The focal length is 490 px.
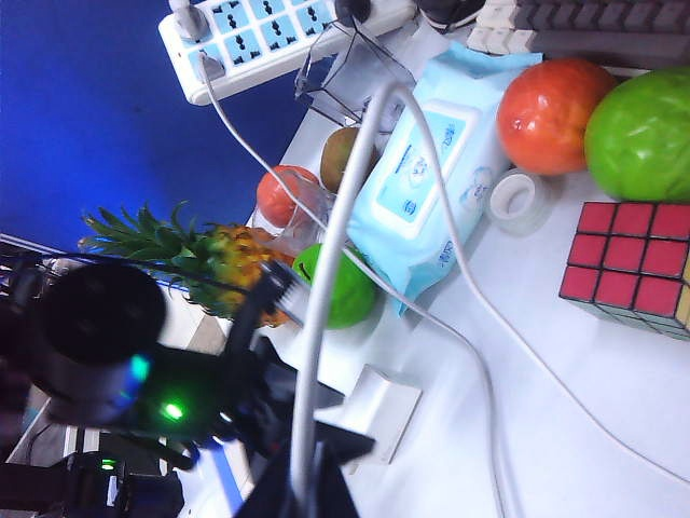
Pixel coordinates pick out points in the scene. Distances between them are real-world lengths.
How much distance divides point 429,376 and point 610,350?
0.450 ft

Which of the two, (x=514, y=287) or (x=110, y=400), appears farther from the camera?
(x=514, y=287)

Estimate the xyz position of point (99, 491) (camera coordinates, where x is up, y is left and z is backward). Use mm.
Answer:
(-241, 259, -506)

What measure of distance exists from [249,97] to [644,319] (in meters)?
0.529

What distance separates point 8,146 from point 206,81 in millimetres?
228

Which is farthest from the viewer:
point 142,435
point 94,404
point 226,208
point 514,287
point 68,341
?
point 226,208

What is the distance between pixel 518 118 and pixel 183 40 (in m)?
0.387

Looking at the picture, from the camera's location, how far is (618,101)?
0.262 meters

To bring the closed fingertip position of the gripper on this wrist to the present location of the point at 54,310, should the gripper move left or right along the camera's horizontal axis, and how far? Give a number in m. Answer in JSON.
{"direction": "left", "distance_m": 0.132}

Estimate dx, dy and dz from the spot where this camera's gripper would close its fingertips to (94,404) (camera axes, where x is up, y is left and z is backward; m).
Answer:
(-0.040, 0.127, -0.165)

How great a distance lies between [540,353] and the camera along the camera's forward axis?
0.329m

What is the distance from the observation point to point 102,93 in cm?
55.3

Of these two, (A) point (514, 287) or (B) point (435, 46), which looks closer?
(A) point (514, 287)

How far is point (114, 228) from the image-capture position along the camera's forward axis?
17.47 inches

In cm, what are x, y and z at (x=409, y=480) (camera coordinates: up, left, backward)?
(-16.9, -4.4, -37.3)

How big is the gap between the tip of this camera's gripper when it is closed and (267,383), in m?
0.229

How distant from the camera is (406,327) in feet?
1.388

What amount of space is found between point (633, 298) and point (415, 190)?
198 millimetres

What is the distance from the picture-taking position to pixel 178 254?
17.86 inches

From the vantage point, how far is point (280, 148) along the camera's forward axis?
2.247ft

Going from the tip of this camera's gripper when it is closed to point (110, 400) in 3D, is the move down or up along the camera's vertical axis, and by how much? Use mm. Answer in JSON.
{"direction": "down", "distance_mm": 39}

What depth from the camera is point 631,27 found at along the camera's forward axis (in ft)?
1.000

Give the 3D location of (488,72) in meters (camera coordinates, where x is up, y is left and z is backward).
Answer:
(0.145, -0.108, -0.386)

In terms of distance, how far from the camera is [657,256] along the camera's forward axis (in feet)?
0.787

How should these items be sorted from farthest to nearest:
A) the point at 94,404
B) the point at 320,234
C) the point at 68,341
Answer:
the point at 320,234 → the point at 94,404 → the point at 68,341

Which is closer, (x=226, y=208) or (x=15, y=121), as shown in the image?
(x=15, y=121)

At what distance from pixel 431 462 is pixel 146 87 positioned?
1.646ft
